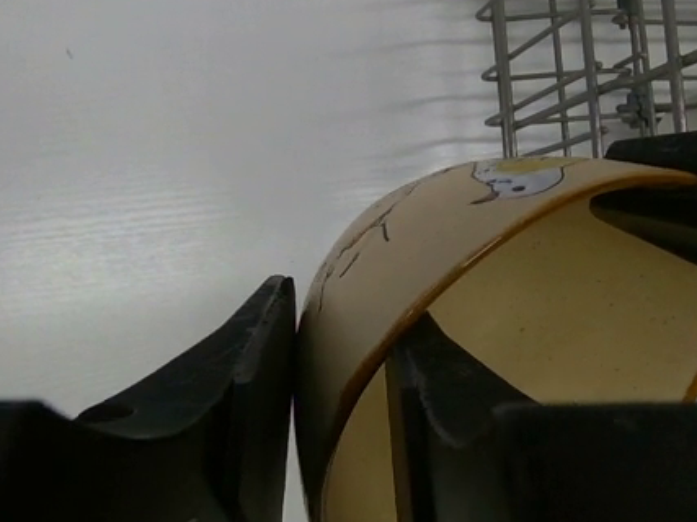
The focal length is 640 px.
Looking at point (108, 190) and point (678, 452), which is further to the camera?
point (108, 190)

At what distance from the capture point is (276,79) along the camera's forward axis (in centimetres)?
40.8

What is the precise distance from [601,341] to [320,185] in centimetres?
26.3

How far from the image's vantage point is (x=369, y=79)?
0.419 metres

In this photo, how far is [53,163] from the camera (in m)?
0.382

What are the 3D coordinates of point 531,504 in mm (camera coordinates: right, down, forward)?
(10, 13, 34)

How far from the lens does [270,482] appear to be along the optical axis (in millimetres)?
111

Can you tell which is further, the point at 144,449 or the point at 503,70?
the point at 503,70

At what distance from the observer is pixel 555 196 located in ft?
0.369

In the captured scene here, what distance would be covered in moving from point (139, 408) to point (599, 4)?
457 millimetres

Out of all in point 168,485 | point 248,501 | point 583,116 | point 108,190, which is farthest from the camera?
point 583,116

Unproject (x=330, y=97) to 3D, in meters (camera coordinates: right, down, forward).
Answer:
(-0.012, -0.108, 0.414)

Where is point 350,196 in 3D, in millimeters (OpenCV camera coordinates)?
(1, -42, 414)

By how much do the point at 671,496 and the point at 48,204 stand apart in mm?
403

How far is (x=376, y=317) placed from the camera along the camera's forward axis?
11.1 cm

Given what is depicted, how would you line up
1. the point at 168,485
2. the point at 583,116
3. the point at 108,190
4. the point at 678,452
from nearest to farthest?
the point at 678,452 < the point at 168,485 < the point at 108,190 < the point at 583,116

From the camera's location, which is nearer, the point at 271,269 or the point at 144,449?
the point at 144,449

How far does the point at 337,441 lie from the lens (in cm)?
11.2

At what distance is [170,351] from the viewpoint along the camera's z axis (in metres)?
0.392

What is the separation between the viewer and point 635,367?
17.2cm

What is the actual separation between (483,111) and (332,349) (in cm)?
35.0

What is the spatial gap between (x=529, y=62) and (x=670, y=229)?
1.117 ft

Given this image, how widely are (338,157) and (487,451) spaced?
14.98 inches
